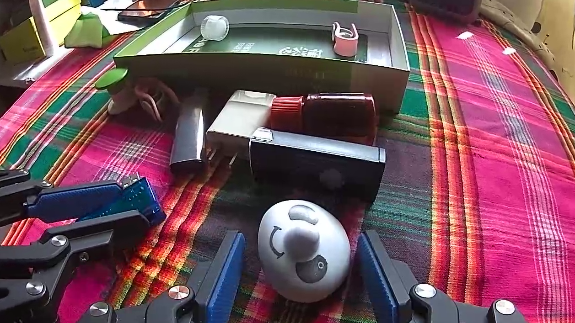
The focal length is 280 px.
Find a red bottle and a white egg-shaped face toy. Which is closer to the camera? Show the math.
Red bottle: pixel (344, 116), depth ≈ 14.6 cm
White egg-shaped face toy: pixel (303, 246), depth ≈ 10.2 cm
Depths: 10.2 < 14.6
Answer: white egg-shaped face toy
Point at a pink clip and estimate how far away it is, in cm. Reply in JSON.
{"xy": [344, 38], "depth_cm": 22.6}
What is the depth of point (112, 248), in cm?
10.3
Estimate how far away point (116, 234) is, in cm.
11.0
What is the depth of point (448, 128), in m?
0.178
